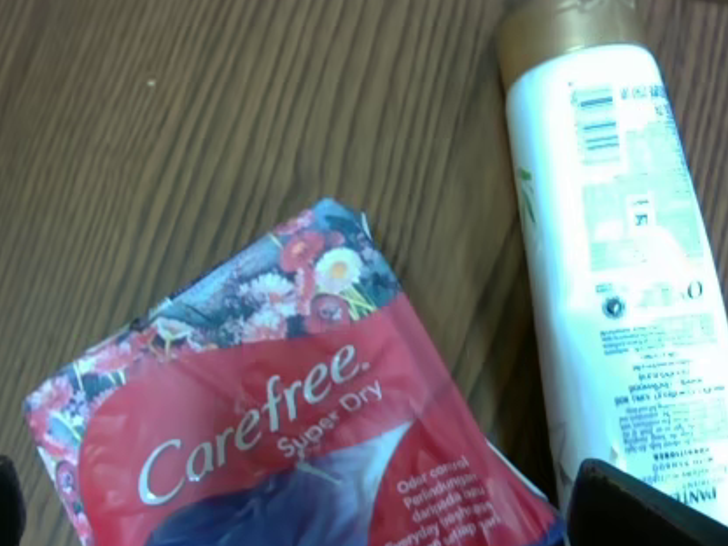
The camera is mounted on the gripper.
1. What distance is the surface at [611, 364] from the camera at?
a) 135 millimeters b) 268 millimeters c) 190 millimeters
c
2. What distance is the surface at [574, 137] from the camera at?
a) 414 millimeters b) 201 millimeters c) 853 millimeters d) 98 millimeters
b
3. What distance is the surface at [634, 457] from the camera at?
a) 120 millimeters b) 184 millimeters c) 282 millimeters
b
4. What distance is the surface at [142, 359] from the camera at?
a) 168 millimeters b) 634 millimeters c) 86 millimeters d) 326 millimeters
a
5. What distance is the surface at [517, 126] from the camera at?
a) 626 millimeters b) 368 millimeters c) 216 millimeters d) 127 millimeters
c
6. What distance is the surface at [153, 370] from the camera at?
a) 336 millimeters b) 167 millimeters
b
